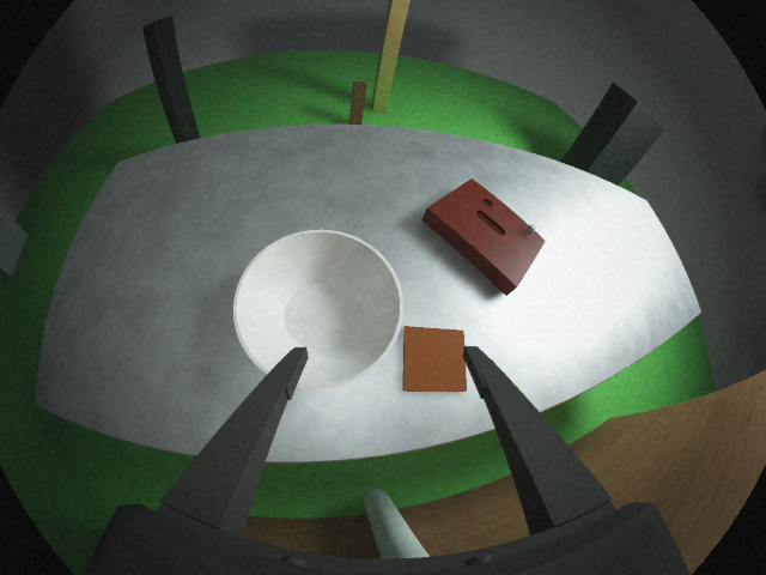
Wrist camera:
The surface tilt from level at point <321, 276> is 45 deg.
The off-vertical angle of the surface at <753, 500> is 0 deg.
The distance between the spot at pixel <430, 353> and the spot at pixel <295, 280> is 17.1 cm.
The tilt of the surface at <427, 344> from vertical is 90 deg.
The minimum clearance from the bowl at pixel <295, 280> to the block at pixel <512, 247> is 11.7 cm.
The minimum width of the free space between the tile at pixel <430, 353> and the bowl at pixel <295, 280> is 3.5 cm.
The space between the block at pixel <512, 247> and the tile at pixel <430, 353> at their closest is 9.0 cm.
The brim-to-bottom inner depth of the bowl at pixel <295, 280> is 4.2 cm.
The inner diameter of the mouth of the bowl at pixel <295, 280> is 16.1 cm.
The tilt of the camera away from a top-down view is 28 deg.
